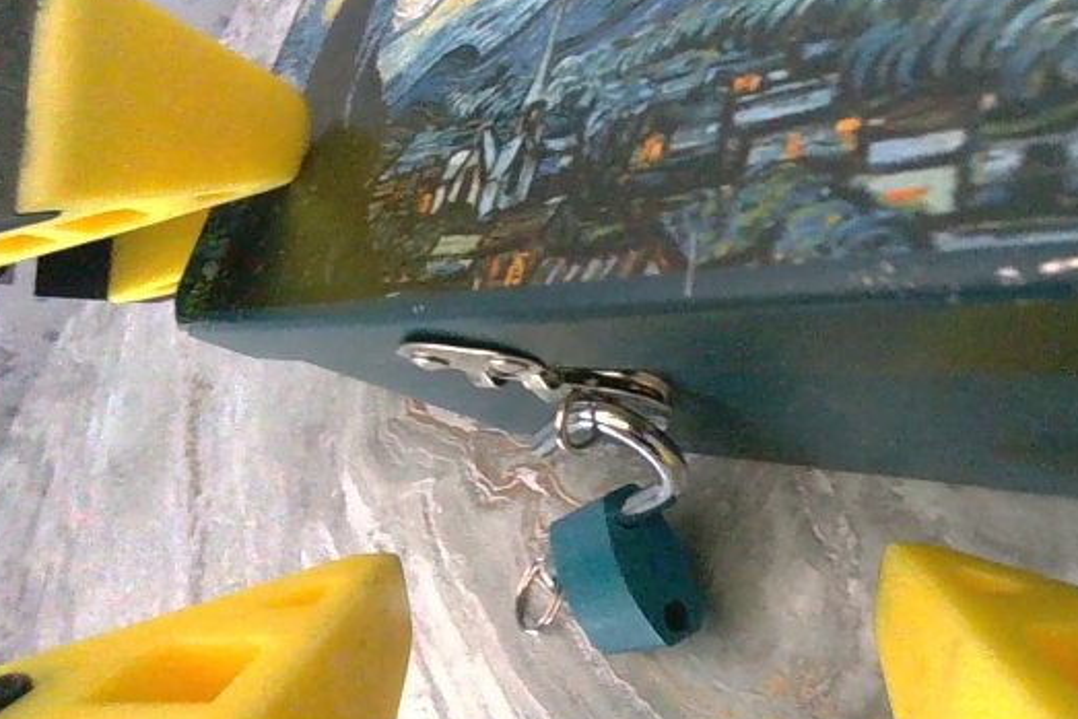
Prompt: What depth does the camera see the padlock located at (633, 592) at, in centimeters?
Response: 12.1 cm

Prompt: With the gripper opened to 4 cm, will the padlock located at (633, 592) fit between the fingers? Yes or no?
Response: yes

